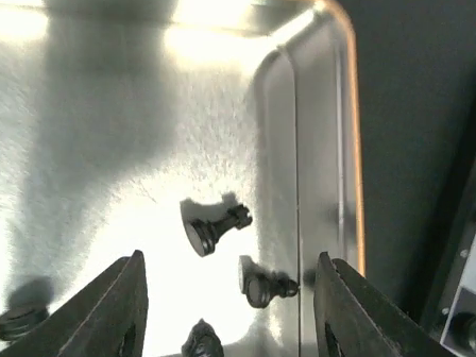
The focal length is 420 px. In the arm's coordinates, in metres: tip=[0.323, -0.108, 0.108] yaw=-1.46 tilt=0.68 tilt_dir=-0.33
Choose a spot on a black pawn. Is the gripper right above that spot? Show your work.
Black pawn: pixel (203, 234)
Spot straight below the gripper: (164, 241)
Offset right in the image ≈ 0.014 m
Offset up in the image ≈ 0.005 m
Image right, in the arm's axes = (cos(yaw), sin(yaw)) = (cos(-1.46), sin(-1.46)) = (0.111, -0.994)
Image up, in the arm's axes = (-sin(yaw), cos(yaw)) = (0.994, 0.111)
Move = offset right * image right + offset up * image up = 0.014 * (0.111, -0.994) + 0.005 * (0.994, 0.111) = (0.007, -0.013) m
New position = tip + move = (0.323, -0.108) + (0.007, -0.013) = (0.330, -0.121) m
Length of the move = sqrt(0.007^2 + (-0.013)^2) = 0.015 m
Lined up (within 0.02 m)? 0.015 < 0.02, so yes
